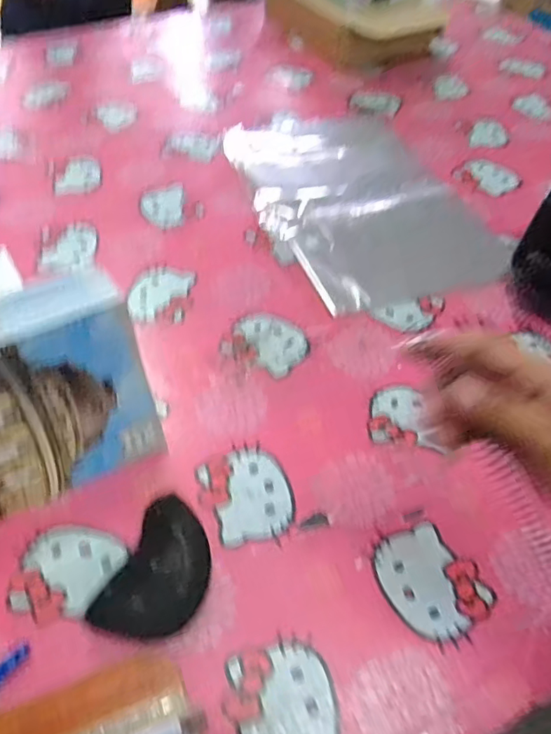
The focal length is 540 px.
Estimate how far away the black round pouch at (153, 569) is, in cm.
39.4
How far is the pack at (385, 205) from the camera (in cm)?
70.4
